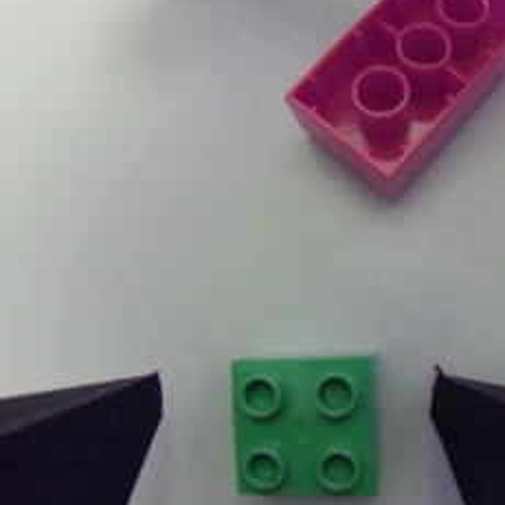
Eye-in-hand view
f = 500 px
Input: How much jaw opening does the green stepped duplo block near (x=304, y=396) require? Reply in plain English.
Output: It's about 3.0 cm across.
